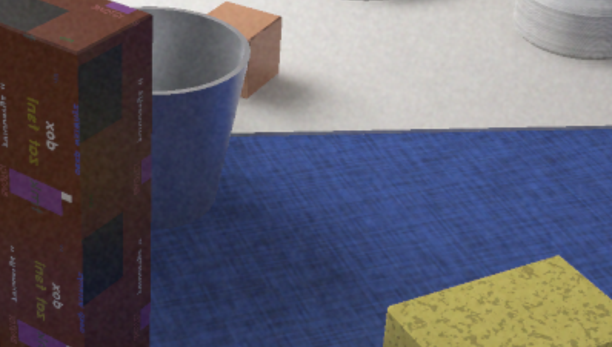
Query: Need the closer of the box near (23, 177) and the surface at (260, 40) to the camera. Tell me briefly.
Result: I'd say the box near (23, 177).
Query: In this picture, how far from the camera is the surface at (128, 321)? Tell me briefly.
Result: 18.3 inches or so.
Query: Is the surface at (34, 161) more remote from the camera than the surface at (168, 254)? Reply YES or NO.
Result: NO
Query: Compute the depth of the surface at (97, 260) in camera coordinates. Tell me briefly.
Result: Maybe 17.0 inches.
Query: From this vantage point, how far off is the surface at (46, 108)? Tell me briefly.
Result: The surface at (46, 108) sits about 15.8 inches away.
